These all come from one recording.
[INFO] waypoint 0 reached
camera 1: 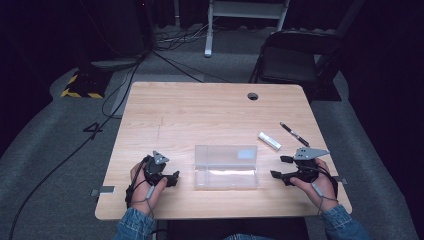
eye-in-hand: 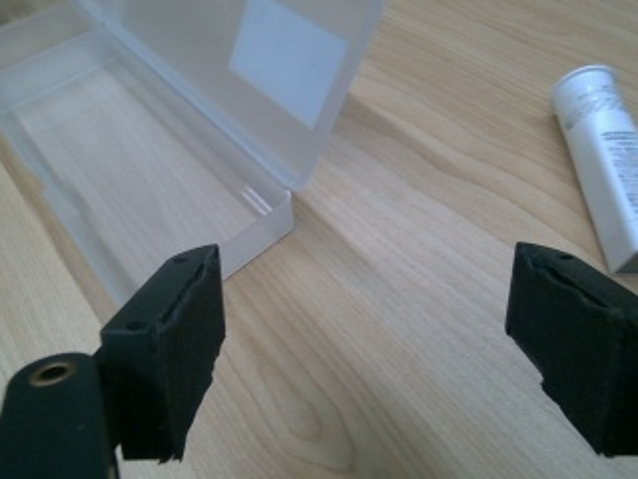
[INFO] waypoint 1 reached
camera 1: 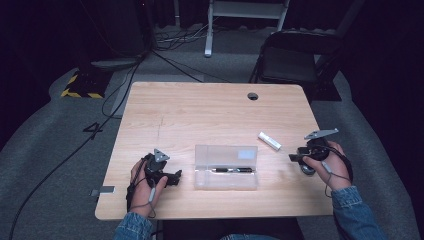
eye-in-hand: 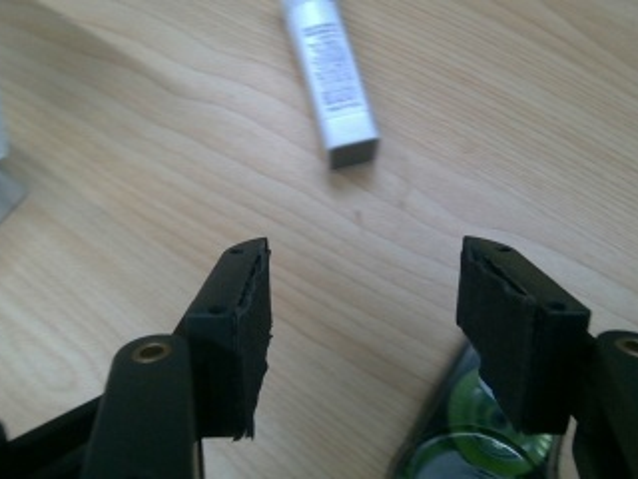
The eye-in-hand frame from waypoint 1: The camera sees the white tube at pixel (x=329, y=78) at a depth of 15.8 centimeters.
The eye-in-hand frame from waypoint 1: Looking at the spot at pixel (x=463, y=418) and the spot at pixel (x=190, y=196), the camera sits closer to the spot at pixel (x=463, y=418).
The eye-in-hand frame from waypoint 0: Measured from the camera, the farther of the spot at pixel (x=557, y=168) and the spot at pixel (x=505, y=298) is the spot at pixel (x=557, y=168).
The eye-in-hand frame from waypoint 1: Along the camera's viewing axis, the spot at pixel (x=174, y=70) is 18.8 centimeters out.
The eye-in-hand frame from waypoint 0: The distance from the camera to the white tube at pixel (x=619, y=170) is 15.4 centimeters.
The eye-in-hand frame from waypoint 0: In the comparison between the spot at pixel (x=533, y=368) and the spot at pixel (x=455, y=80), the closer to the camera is the spot at pixel (x=533, y=368).
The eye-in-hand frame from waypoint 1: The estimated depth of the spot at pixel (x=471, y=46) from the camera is 18.6 centimeters.
